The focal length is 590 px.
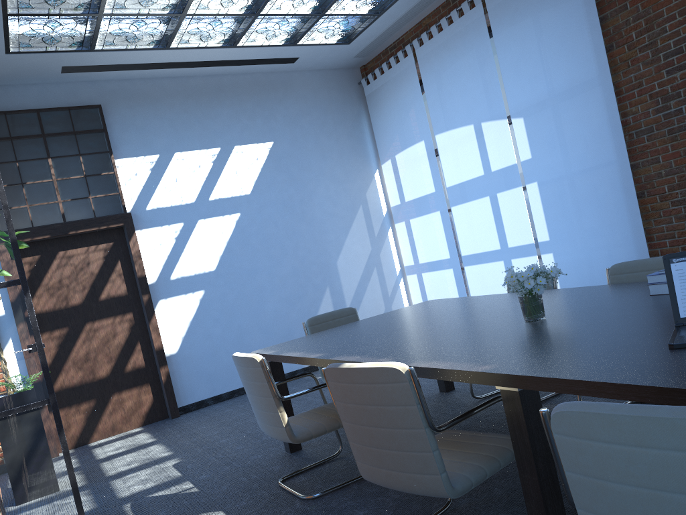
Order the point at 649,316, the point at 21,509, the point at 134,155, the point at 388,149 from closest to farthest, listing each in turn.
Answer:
the point at 649,316 < the point at 21,509 < the point at 134,155 < the point at 388,149

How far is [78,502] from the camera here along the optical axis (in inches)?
160

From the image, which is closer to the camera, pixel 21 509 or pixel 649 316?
pixel 649 316

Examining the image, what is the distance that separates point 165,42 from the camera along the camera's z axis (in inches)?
248

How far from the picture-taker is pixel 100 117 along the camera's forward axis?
6801 mm

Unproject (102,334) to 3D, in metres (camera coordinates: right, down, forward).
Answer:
(-2.73, 0.60, 6.72)

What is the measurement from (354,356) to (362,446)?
81 centimetres

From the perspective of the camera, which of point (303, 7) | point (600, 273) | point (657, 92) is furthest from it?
point (303, 7)

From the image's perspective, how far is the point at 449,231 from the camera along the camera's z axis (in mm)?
7501

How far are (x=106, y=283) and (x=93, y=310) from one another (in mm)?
333

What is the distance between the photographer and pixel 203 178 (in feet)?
24.1

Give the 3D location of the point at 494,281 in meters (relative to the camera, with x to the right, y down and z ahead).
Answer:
(1.78, 0.01, 7.01)

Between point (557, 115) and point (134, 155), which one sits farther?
point (134, 155)

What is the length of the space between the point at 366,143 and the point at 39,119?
13.7ft

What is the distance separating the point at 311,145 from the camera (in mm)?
8101

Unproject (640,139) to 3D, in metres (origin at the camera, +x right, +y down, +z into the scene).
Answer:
(2.59, -1.23, 5.16)

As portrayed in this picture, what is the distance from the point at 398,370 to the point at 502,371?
377 millimetres

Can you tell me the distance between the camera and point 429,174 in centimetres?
762

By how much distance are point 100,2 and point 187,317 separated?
348 centimetres

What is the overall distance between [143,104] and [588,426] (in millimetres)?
6943

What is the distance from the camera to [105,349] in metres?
6.73

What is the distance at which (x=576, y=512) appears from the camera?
2.67 metres

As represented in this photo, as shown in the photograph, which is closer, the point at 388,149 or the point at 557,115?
the point at 557,115
